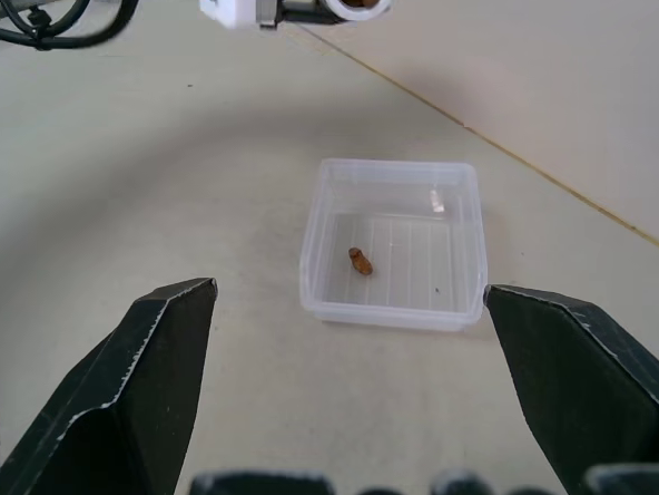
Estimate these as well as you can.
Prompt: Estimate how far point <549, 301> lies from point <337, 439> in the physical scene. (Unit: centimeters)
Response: about 17.7 centimetres

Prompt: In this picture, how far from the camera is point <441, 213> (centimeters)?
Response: about 31.4 centimetres

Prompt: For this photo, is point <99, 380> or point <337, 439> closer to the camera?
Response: point <99, 380>

